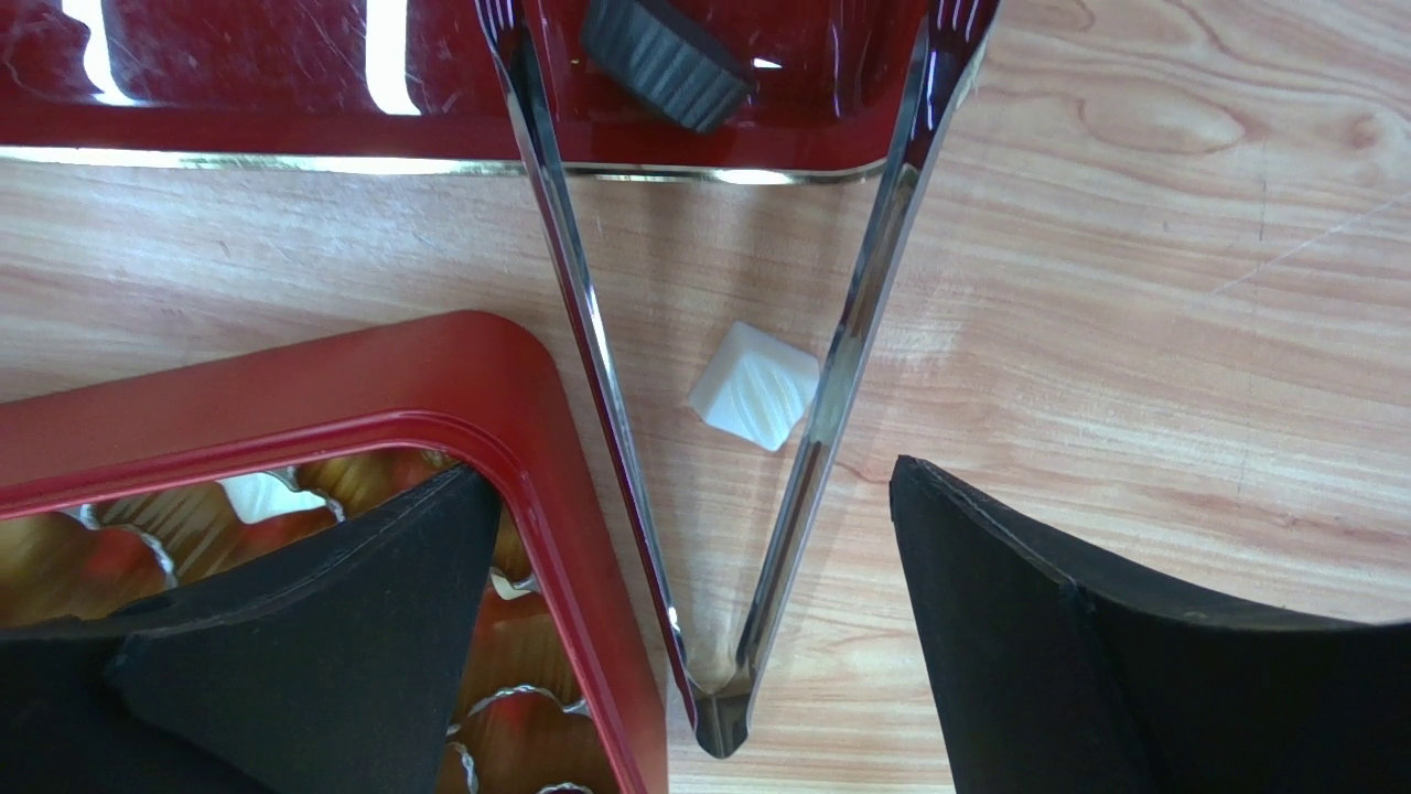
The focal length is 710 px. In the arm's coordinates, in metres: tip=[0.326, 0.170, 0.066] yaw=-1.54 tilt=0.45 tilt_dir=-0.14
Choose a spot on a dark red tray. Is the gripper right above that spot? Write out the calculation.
Dark red tray: pixel (281, 81)
Where the gripper would land: (680, 379)
Offset right in the picture ≈ -0.085 m
Offset up in the picture ≈ 0.078 m
Picture right, in the arm's axes = (cos(yaw), sin(yaw)) = (cos(-1.54), sin(-1.54)) = (0.031, -1.000)
Picture up, in the arm's axes = (-sin(yaw), cos(yaw)) = (1.000, 0.031)
Move = offset right * picture right + offset up * picture up = -0.085 * (0.031, -1.000) + 0.078 * (1.000, 0.031) = (0.075, 0.087) m
Target = tip + move = (0.326, 0.170) + (0.075, 0.087) = (0.401, 0.257) m
Length of the move = sqrt(0.075^2 + 0.087^2) = 0.115 m
Lined up (within 0.02 m)? 0.115 >= 0.02, so no
